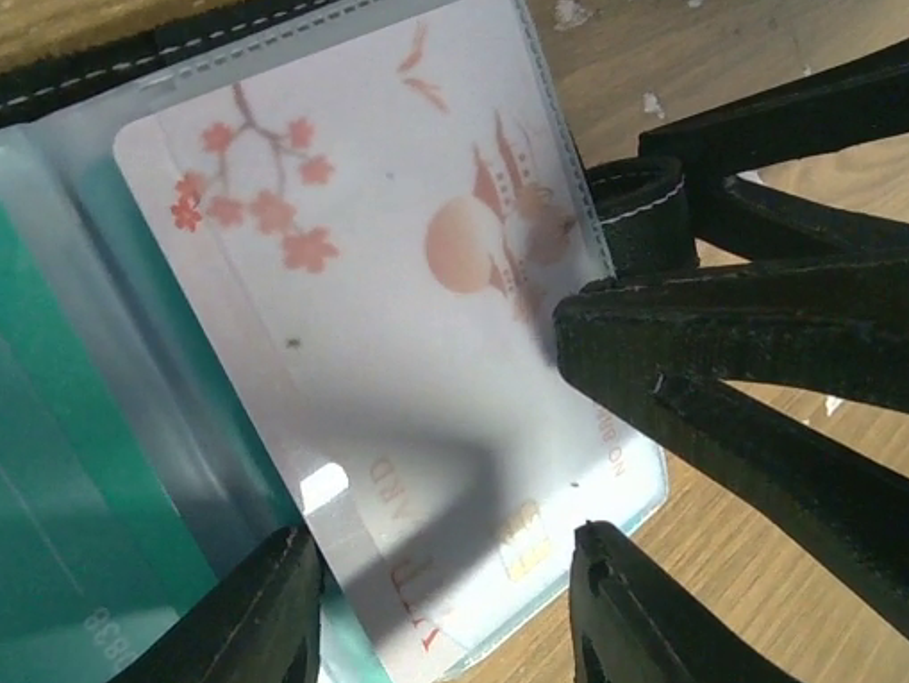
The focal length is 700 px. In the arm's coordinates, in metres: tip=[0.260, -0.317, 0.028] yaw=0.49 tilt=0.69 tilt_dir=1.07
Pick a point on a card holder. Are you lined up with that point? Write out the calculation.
Card holder: pixel (306, 220)
Spot straight below the gripper: (430, 558)
Error right in the image ≈ -0.018 m
Error up in the image ≈ 0.047 m
Image right, in the arm's axes = (cos(yaw), sin(yaw)) = (cos(0.49), sin(0.49)) = (0.882, 0.471)
Image up, in the arm's axes = (-sin(yaw), cos(yaw)) = (-0.471, 0.882)
Move = error right * image right + error up * image up = -0.018 * (0.882, 0.471) + 0.047 * (-0.471, 0.882) = (-0.038, 0.033) m
Goal = tip + move = (0.260, -0.317) + (-0.038, 0.033) = (0.222, -0.284) m
Distance to move = sqrt((-0.038)^2 + 0.033^2) = 0.050 m
Lined up (within 0.02 m)? 0.050 >= 0.02, so no
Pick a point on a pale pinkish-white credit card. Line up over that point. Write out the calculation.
Pale pinkish-white credit card: pixel (368, 211)
Spot straight below the gripper: (430, 558)
Error right in the image ≈ -0.010 m
Error up in the image ≈ 0.047 m
Image right, in the arm's axes = (cos(yaw), sin(yaw)) = (cos(0.49), sin(0.49)) = (0.882, 0.471)
Image up, in the arm's axes = (-sin(yaw), cos(yaw)) = (-0.471, 0.882)
Move = error right * image right + error up * image up = -0.010 * (0.882, 0.471) + 0.047 * (-0.471, 0.882) = (-0.031, 0.037) m
Goal = tip + move = (0.260, -0.317) + (-0.031, 0.037) = (0.229, -0.280) m
Distance to move = sqrt((-0.031)^2 + 0.037^2) = 0.048 m
Lined up already (within 0.02 m)? 0.048 >= 0.02, so no
